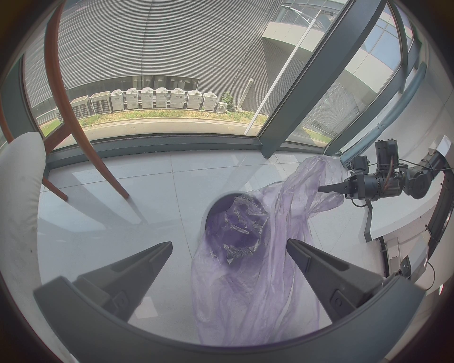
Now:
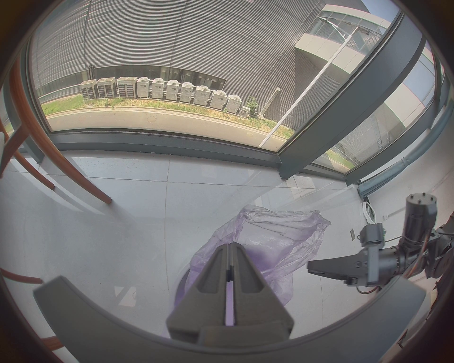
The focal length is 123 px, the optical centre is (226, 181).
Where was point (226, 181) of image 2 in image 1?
[220, 165]
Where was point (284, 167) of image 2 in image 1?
[265, 147]
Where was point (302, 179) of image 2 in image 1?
[283, 156]
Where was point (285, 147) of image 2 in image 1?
[263, 130]
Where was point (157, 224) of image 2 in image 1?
[172, 207]
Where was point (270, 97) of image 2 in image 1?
[245, 89]
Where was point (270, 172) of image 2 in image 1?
[254, 154]
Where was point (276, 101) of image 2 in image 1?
[251, 92]
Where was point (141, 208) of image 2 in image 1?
[155, 198]
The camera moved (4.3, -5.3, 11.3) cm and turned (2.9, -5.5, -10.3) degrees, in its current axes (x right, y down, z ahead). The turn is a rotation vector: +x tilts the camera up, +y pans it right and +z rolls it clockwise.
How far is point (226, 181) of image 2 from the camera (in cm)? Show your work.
Same point in image 1: (220, 165)
Lens distortion: small
With the camera's turn undone = (220, 165) rotated by (-2.9, 5.5, 10.3) degrees = (234, 172)
Disparity in y = 172 - 181 = -9 px, too small to triangulate
Depth by eye ≈ 56.0 cm
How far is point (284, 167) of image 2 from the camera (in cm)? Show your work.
Same point in image 1: (265, 147)
Lens distortion: small
With the camera's turn undone = (265, 147) rotated by (-2.9, 5.5, 10.3) degrees = (283, 161)
Disparity in y = 161 - 167 = -6 px, too small to triangulate
Depth by eye ≈ 69.1 cm
